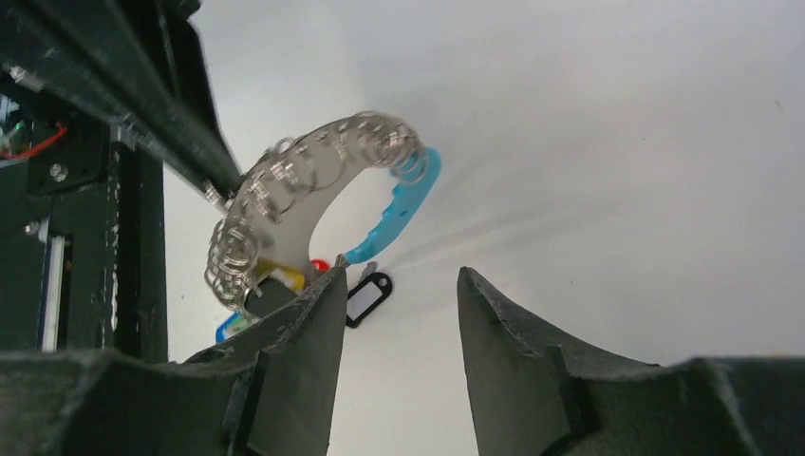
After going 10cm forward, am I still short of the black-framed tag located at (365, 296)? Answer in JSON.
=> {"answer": false}
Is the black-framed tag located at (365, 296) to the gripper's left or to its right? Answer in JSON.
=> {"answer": "left"}
